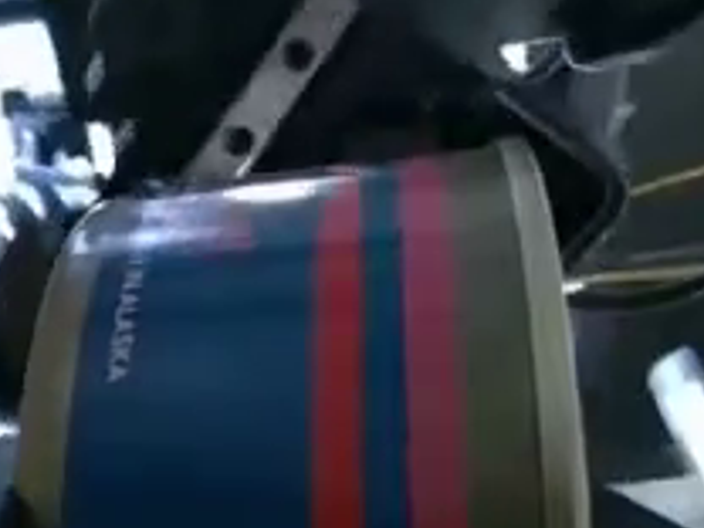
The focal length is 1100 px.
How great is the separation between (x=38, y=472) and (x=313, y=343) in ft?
0.080

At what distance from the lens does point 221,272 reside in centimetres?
9.4

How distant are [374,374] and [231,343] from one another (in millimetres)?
12

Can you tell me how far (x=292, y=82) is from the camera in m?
0.213

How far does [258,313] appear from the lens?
0.091 metres

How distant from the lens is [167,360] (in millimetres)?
89

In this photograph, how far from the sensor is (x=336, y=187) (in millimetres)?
102

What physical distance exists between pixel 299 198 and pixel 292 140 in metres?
0.119

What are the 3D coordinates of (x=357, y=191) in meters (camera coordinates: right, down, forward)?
(0.000, -0.007, 0.101)

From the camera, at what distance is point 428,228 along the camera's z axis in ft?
0.310

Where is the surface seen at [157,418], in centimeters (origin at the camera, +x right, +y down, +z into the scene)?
(-1.6, 1.2, 8.6)

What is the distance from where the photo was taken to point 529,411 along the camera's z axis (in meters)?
0.085

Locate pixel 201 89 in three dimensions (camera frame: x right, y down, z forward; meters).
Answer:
(-0.031, -0.035, 0.223)

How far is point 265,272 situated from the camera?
0.094m

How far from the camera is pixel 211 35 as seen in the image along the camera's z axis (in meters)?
0.220
